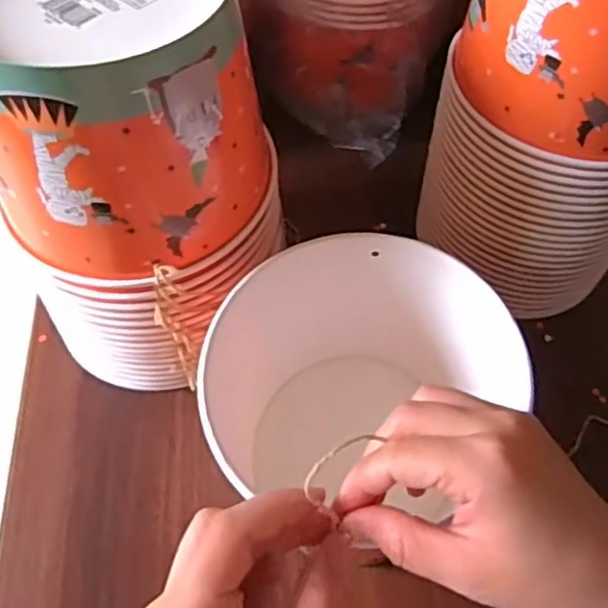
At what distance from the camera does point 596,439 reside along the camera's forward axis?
453 millimetres

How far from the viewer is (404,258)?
1.250 ft

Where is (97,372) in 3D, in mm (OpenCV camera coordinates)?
(-139, 40, 476)

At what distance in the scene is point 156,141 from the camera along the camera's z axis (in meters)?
0.29

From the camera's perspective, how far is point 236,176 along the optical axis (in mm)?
345

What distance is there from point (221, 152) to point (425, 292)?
153mm

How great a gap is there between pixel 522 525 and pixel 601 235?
259 mm

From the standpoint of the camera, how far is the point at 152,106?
276 mm

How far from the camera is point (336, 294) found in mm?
407

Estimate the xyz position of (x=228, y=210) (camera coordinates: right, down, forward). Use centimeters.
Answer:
(-3.9, -5.5, 35.5)

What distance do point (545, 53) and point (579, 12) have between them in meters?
0.03

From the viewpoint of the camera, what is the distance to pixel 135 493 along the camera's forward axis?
44.5 centimetres

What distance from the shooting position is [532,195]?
440mm

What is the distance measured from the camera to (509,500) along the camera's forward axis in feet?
0.79

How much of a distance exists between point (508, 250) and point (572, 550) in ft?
0.92

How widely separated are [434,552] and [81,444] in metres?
0.28

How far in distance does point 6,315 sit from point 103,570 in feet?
0.81

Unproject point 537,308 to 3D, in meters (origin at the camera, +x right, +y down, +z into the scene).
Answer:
(0.183, -0.001, 0.489)
